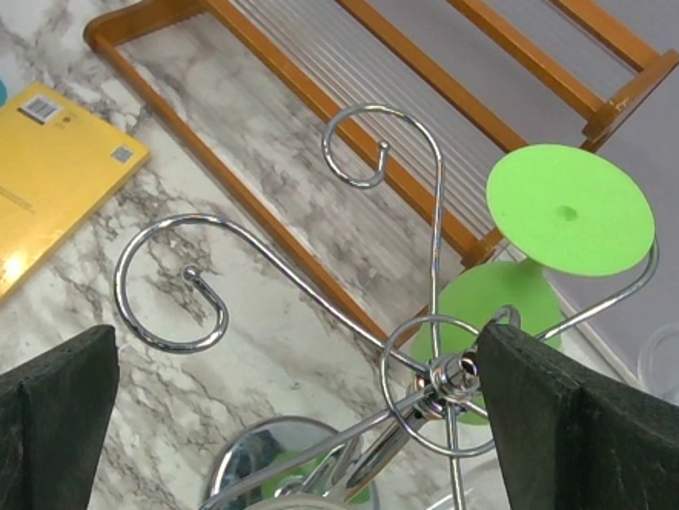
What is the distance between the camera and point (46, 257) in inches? I'd estimate 21.5 inches.
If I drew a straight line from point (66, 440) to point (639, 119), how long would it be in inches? I get 22.0 inches.
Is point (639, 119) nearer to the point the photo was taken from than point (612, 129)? nope
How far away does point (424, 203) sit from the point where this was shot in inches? Point (424, 203) sits about 19.4 inches away.
